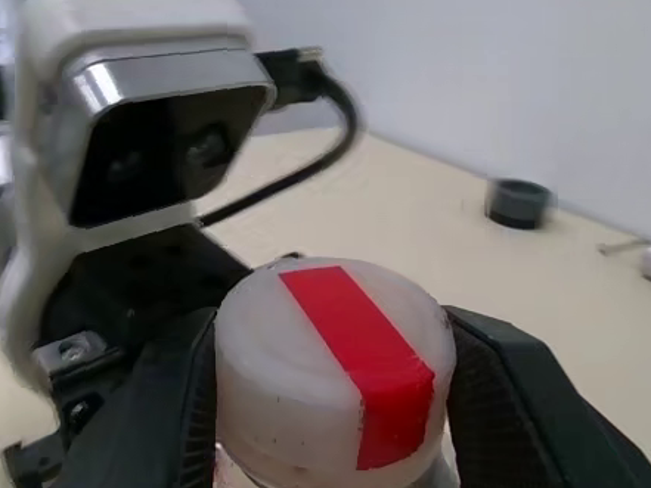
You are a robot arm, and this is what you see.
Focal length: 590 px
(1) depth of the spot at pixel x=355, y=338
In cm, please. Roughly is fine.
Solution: roughly 9 centimeters
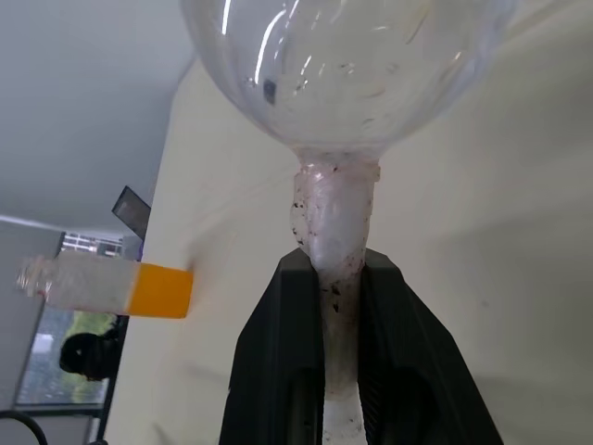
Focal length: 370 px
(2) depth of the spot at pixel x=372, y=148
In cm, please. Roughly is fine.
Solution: roughly 8 centimeters
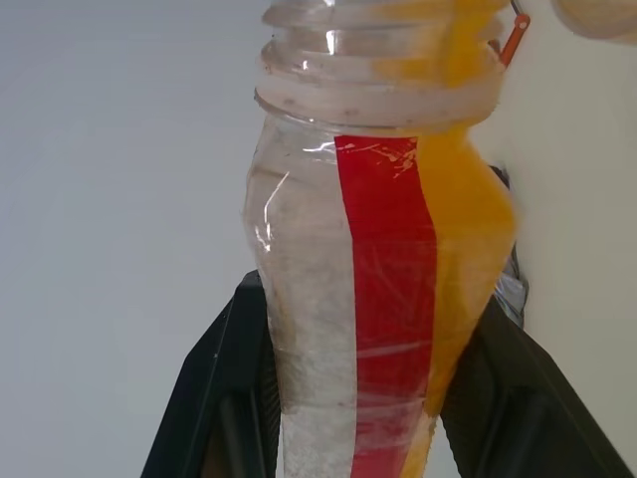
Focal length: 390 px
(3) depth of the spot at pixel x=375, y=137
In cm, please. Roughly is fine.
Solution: roughly 6 centimeters
